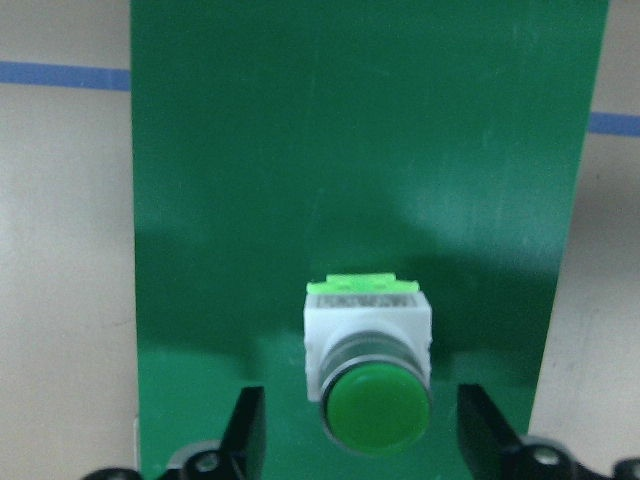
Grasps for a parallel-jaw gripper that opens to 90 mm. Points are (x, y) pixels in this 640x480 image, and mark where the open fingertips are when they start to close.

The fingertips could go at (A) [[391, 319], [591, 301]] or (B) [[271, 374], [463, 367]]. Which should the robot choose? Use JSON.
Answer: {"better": "B", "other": "finger_hits_object"}

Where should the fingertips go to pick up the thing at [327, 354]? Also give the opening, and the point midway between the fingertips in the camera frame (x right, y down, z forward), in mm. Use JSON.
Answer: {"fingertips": [[274, 348], [459, 345]], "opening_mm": 62, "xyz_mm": [14, 37, 155]}

